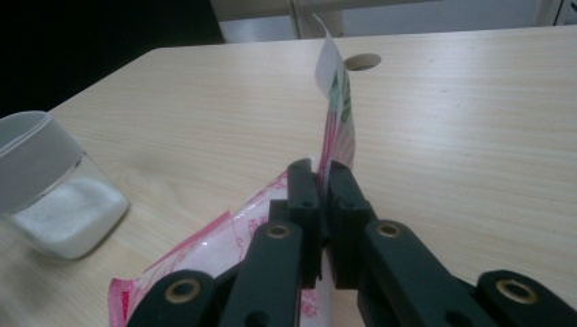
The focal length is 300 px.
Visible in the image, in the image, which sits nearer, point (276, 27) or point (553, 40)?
point (553, 40)

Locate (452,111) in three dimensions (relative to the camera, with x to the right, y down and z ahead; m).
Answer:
(0.152, -0.048, 0.272)

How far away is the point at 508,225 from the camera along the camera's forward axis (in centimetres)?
18.2

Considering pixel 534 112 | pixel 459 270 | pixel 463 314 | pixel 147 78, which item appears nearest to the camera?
pixel 463 314

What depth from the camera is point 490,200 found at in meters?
0.197

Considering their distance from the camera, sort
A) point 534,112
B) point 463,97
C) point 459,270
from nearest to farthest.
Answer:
point 459,270 → point 534,112 → point 463,97

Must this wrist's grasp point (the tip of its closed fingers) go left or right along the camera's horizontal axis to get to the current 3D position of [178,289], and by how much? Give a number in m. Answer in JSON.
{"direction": "left", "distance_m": 0.029}

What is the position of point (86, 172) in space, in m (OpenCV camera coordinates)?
(-0.166, 0.007, 0.242)

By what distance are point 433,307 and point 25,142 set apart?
0.831 ft

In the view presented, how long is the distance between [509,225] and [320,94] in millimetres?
232

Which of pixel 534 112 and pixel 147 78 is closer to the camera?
pixel 534 112

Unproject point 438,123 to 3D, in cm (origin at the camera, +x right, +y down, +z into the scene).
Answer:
(13.5, -3.6, 26.4)

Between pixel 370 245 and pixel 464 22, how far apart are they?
201.9 centimetres

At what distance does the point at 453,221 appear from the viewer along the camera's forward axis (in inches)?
7.57

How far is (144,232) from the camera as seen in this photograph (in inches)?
10.08

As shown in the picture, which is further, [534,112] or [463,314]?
[534,112]

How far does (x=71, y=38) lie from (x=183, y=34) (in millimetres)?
485

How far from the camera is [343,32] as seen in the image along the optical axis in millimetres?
2150

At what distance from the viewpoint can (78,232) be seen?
24.1cm

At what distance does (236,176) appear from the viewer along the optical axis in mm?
280

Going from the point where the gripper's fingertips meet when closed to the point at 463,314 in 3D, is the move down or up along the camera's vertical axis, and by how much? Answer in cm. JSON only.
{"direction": "down", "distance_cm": 1.7}

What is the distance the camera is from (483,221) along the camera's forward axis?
18.7 centimetres

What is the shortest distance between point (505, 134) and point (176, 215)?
28.3 centimetres

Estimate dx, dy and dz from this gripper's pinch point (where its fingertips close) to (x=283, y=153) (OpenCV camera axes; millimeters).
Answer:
(-13, -16, 176)

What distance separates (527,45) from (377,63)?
0.517ft

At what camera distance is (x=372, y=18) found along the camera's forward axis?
2042 mm

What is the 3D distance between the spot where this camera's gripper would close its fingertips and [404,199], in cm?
12.8
